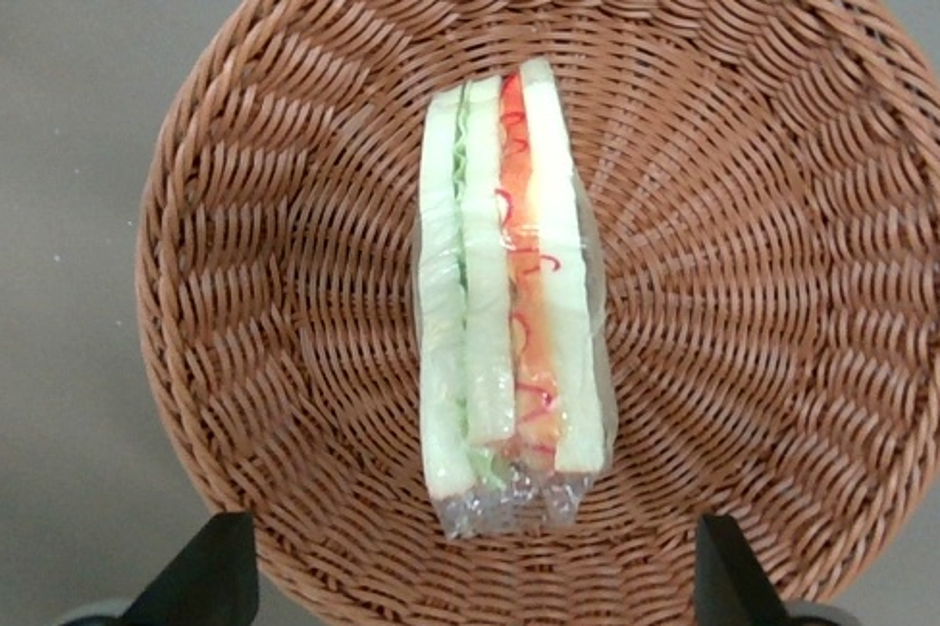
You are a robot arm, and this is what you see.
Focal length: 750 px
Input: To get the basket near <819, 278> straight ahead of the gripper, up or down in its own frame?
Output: up
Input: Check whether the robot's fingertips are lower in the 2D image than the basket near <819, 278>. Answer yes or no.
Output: yes
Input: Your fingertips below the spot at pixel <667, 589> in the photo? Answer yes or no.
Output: no
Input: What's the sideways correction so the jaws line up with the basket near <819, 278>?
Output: 4.9 inches right
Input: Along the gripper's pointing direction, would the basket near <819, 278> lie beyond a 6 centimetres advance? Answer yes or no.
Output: yes
